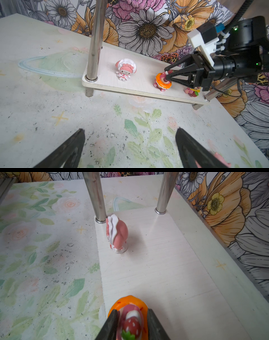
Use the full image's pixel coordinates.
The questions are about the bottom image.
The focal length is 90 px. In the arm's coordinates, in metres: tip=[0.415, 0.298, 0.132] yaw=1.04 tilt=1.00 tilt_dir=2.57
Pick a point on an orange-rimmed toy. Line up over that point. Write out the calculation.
Orange-rimmed toy: at (130, 303)
Spot straight below the gripper: (130, 314)
Gap right in the picture ~ 0.001 m
Gap up in the picture ~ 0.011 m
Picture right, in the arm's axes = (cos(yaw), sin(yaw)) = (cos(1.04), sin(1.04)) = (0.506, 0.862)
Picture up, in the arm's axes = (-sin(yaw), cos(yaw)) = (-0.862, 0.506)
Move = gap right * picture right + gap up * picture up = 0.001 * (0.506, 0.862) + 0.011 * (-0.862, 0.506) = (-0.009, 0.006) m
Goal = tip + move = (0.415, 0.298) + (-0.009, 0.006) = (0.406, 0.304) m
Length of the move = sqrt((-0.009)**2 + 0.006**2) = 0.011 m
Lined up before the move (within 0.02 m)? 0.011 < 0.02, so yes
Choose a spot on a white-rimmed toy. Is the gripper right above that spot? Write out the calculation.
White-rimmed toy: at (117, 233)
Spot straight below the gripper: (130, 314)
Gap right in the picture ~ -0.019 m
Gap up in the picture ~ 0.104 m
Picture right, in the arm's axes = (cos(yaw), sin(yaw)) = (cos(1.04), sin(1.04)) = (0.506, 0.862)
Picture up, in the arm's axes = (-sin(yaw), cos(yaw)) = (-0.862, 0.506)
Move = gap right * picture right + gap up * picture up = -0.019 * (0.506, 0.862) + 0.104 * (-0.862, 0.506) = (-0.099, 0.036) m
Goal = tip + move = (0.415, 0.298) + (-0.099, 0.036) = (0.316, 0.334) m
Length of the move = sqrt((-0.099)**2 + 0.036**2) = 0.105 m
Lined up (within 0.02 m)? 0.105 >= 0.02, so no
